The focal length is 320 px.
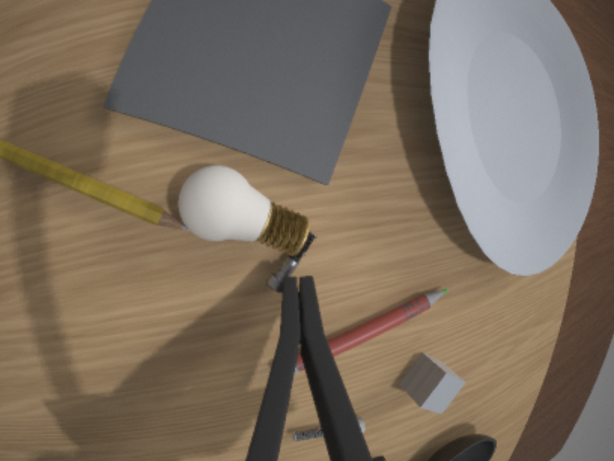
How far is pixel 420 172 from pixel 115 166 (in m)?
0.141

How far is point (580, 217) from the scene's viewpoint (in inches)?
7.52

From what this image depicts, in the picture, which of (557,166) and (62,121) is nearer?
(62,121)

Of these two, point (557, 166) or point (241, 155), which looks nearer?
point (241, 155)

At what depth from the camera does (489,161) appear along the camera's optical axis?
0.167m

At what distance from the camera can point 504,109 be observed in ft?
0.543

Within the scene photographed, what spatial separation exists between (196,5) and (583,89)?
273 millimetres

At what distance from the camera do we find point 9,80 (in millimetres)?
87

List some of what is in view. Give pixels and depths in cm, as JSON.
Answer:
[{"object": "block", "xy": [431, 383], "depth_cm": 16.4}, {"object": "bulb", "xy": [238, 211], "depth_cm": 10.6}, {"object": "tile", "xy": [253, 53], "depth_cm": 11.7}, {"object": "bolt", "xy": [289, 265], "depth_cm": 13.6}, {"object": "plate", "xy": [512, 115], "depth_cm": 16.9}, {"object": "pencil", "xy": [74, 180], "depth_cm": 10.1}]

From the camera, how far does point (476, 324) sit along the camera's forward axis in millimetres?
196

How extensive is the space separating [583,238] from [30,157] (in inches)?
114.02

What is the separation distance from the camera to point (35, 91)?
0.305 feet

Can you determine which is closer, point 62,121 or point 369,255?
point 62,121

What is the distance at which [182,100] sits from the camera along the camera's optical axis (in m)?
0.112

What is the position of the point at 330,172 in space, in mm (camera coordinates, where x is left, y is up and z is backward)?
(-10, 25, -137)

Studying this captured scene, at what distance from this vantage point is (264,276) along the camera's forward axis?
5.55 inches

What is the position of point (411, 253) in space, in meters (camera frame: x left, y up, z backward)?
(-0.055, -0.011, -0.164)

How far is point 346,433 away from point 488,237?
126 mm
